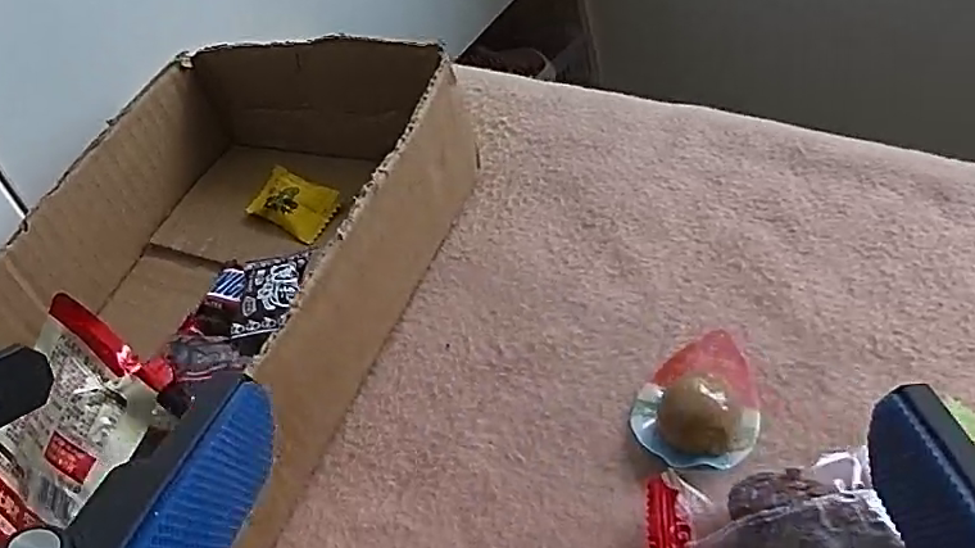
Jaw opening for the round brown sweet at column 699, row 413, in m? That'd be about 0.025m.
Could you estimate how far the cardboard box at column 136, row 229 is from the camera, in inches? I'd say 13.6in.
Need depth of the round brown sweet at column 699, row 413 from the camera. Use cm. 22.7cm, roughly.
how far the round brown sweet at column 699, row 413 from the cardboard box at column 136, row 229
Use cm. They're about 28.0cm apart.
